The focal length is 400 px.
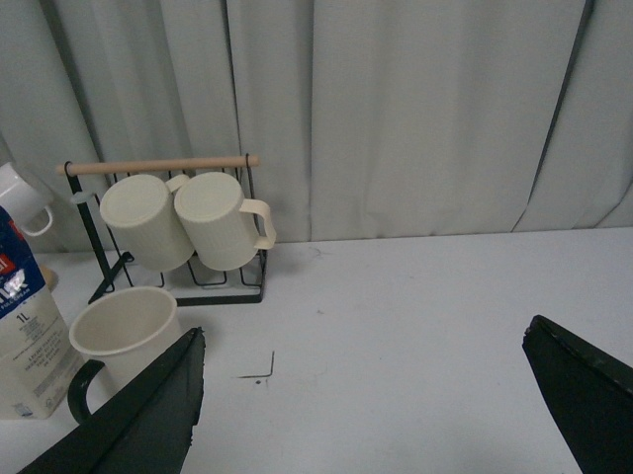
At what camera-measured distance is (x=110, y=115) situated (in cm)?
50.9

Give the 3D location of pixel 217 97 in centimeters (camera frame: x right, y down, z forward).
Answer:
(-12.4, -17.9, 48.4)

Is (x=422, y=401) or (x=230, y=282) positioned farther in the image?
(x=230, y=282)

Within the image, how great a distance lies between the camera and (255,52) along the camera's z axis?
464mm

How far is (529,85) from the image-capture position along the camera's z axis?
0.504 meters

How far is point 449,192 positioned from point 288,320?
315 millimetres

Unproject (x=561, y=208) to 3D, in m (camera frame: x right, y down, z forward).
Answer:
(0.390, -0.053, 0.625)

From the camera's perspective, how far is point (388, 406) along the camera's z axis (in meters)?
0.381

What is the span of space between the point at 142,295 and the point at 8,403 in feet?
0.496

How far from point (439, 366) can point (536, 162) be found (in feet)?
1.130

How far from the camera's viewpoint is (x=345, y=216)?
2.038 ft

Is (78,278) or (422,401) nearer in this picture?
(422,401)

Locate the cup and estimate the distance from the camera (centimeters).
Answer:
(124, 331), 41.0 centimeters

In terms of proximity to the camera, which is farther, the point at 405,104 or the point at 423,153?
the point at 423,153

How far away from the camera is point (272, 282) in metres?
0.560

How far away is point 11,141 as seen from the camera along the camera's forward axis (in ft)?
1.684

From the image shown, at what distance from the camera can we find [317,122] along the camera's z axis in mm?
518

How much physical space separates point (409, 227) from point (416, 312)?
18.4 centimetres
